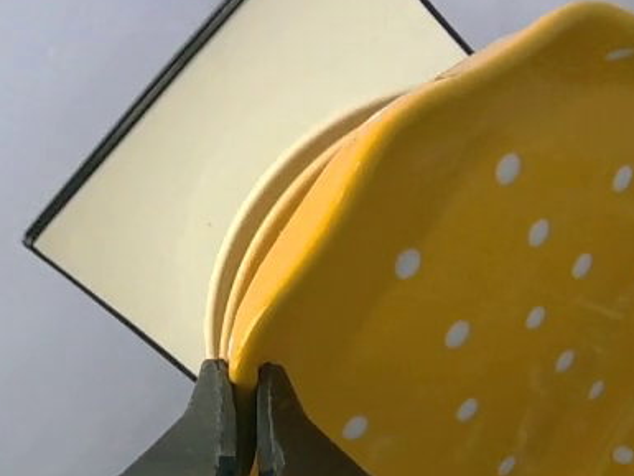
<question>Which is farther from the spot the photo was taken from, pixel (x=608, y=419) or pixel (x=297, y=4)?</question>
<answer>pixel (x=297, y=4)</answer>
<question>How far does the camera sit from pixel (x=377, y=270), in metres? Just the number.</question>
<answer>0.157</answer>
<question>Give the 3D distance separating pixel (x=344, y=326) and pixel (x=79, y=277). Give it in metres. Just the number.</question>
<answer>0.194</answer>
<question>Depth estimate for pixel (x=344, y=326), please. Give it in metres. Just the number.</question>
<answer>0.155</answer>
